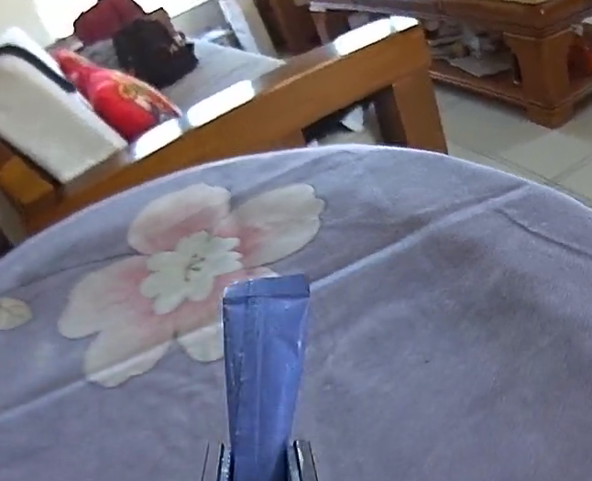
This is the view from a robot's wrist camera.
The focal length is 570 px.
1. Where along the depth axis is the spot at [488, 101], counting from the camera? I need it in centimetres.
about 194.7cm
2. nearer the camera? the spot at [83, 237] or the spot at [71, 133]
the spot at [83, 237]
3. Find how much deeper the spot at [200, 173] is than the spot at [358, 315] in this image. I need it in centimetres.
about 15.1cm
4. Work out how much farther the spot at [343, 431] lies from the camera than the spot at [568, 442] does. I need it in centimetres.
about 3.9cm
